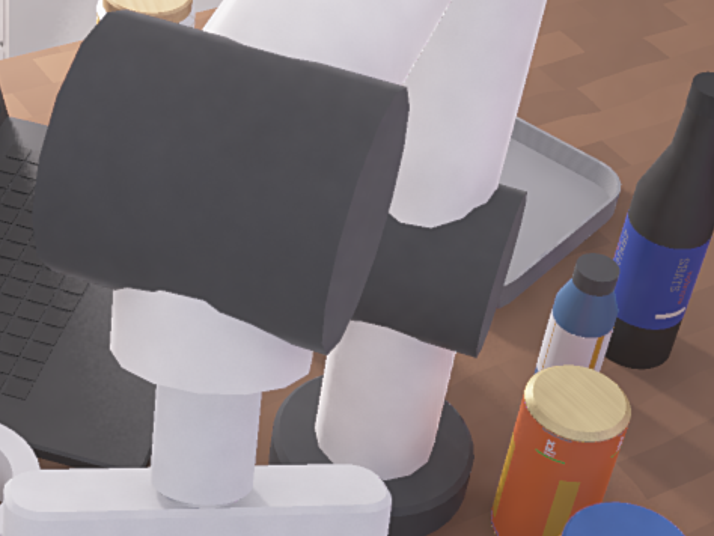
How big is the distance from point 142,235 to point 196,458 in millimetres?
103

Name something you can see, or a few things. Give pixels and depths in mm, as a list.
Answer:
- bottle [582, 316]: 1188 mm
- can [558, 456]: 1057 mm

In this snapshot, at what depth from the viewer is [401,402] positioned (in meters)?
1.067

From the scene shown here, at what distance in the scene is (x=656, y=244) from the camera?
3.962 ft

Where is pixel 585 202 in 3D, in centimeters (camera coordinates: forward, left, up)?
(142.2, -18.5, 5.3)

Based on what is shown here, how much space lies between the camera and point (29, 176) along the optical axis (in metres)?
1.336

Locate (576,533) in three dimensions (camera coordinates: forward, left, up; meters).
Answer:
(1.015, -0.128, -0.156)

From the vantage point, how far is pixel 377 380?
105.6cm

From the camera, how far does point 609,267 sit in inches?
46.71

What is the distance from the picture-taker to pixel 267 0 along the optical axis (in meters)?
0.658

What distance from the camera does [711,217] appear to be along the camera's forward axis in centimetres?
119.8

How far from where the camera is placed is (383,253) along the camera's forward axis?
0.990 metres
